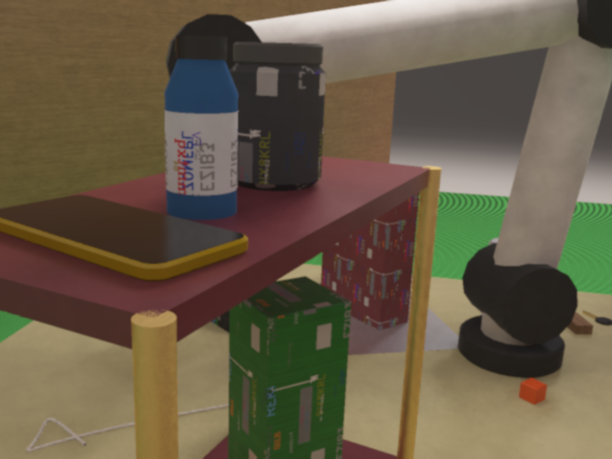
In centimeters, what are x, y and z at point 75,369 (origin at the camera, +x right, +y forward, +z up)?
(-30.4, 84.5, -18.4)

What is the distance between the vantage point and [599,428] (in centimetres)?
77.4

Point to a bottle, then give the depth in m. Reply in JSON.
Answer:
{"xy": [201, 131], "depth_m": 0.371}

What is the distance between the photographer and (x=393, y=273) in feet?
3.276

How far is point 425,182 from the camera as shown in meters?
0.578

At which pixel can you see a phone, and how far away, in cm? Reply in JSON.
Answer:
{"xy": [118, 236], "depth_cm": 31.6}

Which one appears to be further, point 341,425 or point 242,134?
point 341,425

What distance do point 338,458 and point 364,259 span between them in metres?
0.494

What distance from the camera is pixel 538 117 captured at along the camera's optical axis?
853mm

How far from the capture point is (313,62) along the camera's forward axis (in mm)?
456

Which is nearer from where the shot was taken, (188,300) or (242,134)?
(188,300)

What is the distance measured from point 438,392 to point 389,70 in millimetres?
405

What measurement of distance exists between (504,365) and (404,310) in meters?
0.195

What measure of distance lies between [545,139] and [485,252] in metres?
0.183

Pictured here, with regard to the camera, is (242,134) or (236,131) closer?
(236,131)

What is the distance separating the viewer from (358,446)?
0.685m

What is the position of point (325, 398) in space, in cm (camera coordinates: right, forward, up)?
(1.5, 52.1, -13.5)

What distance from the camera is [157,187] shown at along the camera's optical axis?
0.469 meters

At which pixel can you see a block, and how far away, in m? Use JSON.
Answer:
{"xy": [580, 325], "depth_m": 1.028}

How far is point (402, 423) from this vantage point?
65.3 cm
